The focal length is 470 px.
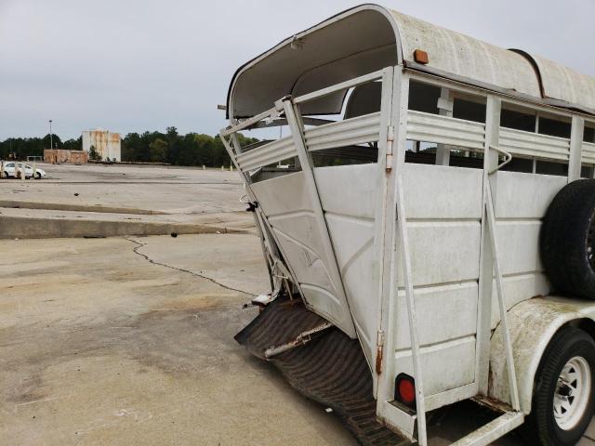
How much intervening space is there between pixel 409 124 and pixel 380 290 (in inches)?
35.9

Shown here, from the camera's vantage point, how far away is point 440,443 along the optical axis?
306cm

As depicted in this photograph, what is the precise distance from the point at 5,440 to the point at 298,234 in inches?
93.3

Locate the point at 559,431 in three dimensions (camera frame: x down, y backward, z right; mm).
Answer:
(1347, -3006, 1690)

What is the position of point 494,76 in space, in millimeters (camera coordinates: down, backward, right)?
(-881, -2803, 1184)

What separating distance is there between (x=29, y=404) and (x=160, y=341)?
147cm

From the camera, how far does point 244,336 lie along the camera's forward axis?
4.40 metres

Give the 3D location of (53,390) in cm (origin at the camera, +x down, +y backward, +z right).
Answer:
(132, -367, -192)

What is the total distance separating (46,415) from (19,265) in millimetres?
5621

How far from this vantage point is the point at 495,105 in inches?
111

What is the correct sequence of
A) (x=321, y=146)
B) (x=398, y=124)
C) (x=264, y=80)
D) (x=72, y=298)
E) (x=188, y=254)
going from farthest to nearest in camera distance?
(x=188, y=254), (x=72, y=298), (x=264, y=80), (x=321, y=146), (x=398, y=124)

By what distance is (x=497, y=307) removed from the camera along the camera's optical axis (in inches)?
116

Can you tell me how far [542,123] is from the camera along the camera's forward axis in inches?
143

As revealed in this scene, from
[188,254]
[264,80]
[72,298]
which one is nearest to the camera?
[264,80]

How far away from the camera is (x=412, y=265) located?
2.56m

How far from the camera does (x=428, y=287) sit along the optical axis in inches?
104

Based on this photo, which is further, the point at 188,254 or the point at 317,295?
the point at 188,254

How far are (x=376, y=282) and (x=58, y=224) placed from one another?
1049cm

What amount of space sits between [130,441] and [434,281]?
219cm

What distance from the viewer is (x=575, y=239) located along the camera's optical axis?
9.76 feet

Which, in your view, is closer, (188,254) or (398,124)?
(398,124)

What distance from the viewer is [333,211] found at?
9.75 feet

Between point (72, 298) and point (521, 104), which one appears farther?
point (72, 298)
